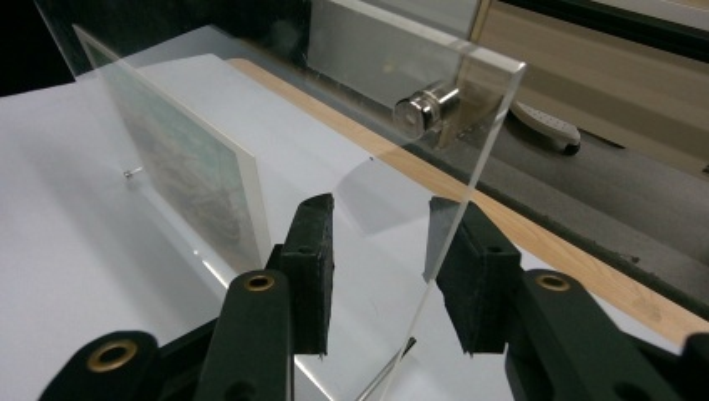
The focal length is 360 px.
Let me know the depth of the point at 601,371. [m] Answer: 0.050 m.
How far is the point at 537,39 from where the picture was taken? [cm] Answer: 117.8 cm.
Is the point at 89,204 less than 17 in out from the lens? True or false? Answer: True.
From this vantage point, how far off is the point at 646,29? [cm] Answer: 73.8 cm.
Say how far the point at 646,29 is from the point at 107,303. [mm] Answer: 1006 mm.
